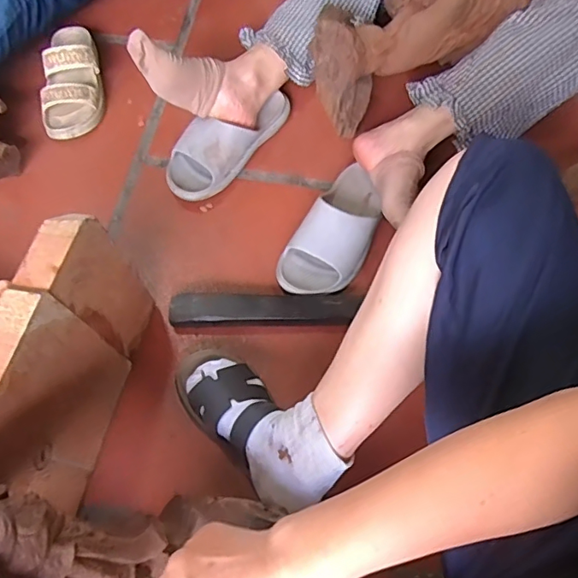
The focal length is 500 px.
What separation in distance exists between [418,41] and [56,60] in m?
0.566

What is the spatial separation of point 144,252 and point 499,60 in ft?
1.918

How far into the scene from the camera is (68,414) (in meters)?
0.551

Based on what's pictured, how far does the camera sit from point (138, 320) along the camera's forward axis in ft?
2.186

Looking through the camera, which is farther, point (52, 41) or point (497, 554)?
point (52, 41)

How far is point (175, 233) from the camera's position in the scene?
0.771 metres

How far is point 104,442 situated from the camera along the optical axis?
632 mm

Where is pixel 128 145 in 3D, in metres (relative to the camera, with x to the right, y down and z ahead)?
(-0.267, -0.238, 0.839)

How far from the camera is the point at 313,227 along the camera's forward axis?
70.2cm

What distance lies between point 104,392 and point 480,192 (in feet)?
1.574

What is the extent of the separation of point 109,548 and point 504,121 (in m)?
0.752

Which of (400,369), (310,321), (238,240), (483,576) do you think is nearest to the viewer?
(483,576)

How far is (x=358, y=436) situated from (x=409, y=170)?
37.2 cm

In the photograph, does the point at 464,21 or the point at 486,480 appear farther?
the point at 464,21

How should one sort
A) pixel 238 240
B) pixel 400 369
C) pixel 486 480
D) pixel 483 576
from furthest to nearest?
pixel 238 240, pixel 400 369, pixel 483 576, pixel 486 480

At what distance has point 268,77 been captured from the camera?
79.6 centimetres

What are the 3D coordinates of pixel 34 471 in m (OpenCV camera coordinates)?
(-0.253, 0.181, 0.501)

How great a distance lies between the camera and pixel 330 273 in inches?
27.63

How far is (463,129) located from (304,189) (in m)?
0.249

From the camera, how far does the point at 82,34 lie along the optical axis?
2.897ft

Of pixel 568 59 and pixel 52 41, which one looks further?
pixel 52 41

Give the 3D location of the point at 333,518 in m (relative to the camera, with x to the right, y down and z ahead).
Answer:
(0.028, 0.148, 0.324)

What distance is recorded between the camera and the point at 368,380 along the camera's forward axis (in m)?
0.498
